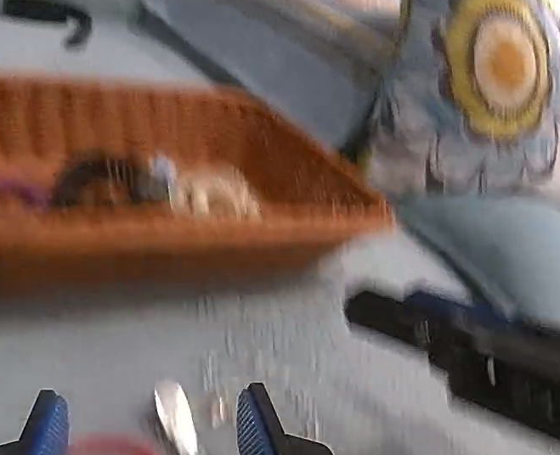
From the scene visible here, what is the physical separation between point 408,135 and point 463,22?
0.144 m

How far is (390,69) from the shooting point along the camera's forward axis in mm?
573

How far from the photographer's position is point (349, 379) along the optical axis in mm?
290

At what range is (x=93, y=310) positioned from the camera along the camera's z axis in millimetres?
253

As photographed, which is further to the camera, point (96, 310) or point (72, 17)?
point (72, 17)

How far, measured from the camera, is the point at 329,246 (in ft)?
1.095

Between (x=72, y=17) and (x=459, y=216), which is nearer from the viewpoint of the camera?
(x=459, y=216)

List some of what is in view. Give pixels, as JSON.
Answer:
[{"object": "orange wicker basket", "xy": [120, 255]}]

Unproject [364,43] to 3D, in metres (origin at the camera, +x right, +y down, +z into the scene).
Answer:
(0.119, -0.237, 0.648)

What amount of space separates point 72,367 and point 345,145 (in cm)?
48.6

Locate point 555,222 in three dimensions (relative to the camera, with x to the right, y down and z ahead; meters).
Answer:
(0.336, -0.012, 0.570)

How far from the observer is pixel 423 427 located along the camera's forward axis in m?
0.280

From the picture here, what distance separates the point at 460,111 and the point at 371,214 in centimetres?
28.1

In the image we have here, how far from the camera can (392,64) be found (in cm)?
57.2

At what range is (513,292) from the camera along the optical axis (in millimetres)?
479

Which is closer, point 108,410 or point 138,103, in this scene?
point 108,410

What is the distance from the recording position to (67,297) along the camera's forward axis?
0.253 metres

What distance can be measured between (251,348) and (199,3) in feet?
2.812
